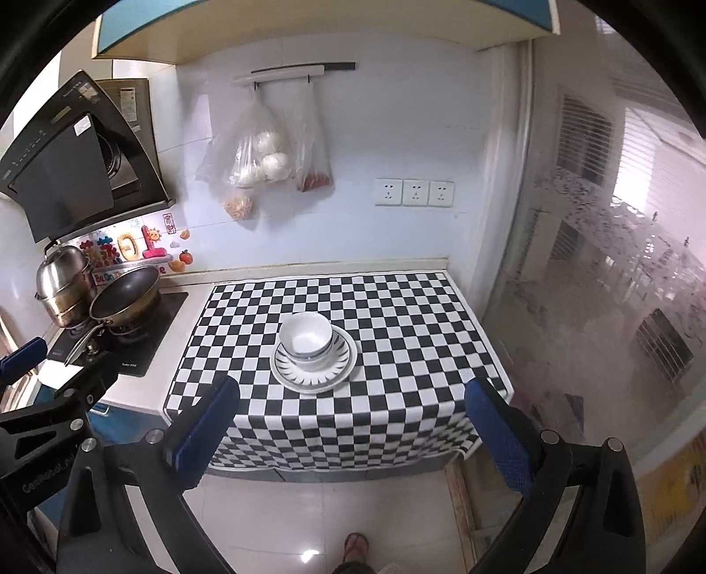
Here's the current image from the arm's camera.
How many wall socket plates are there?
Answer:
There are three wall socket plates.
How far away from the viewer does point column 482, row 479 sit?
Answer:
Roughly 32.4 in.
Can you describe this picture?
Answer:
It shows a kitchen with dishes stacked on a covered counter, a stove with cookware on the left, bags hanging on the wall, and black gripper arms in front.
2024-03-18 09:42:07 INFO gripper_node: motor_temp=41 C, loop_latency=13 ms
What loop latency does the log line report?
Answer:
The log line reports a loop latency of 13 ms.
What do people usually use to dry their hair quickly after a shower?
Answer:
A hair dryer
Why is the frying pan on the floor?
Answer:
It isn't; it's on the stove.
